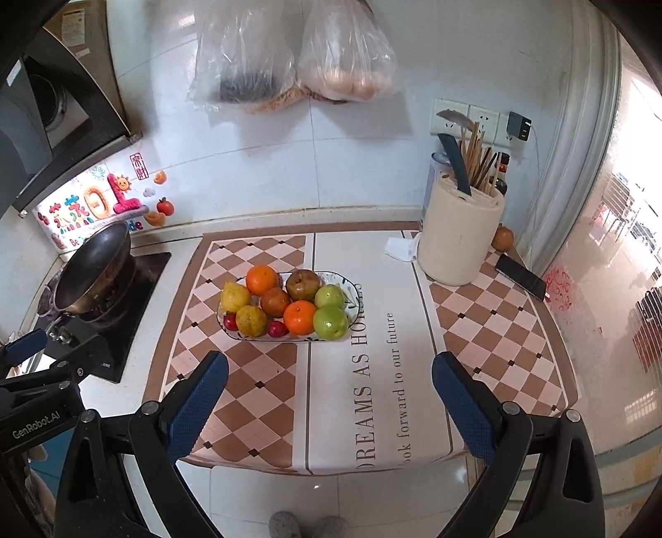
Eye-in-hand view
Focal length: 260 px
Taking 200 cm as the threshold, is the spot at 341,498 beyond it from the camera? No
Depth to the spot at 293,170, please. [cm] About 56.4 cm
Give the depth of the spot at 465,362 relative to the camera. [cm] About 40.2 cm
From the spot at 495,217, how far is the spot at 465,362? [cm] About 27.0 cm
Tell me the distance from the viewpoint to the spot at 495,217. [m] About 0.381 m
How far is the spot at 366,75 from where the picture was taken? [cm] About 31.8 cm
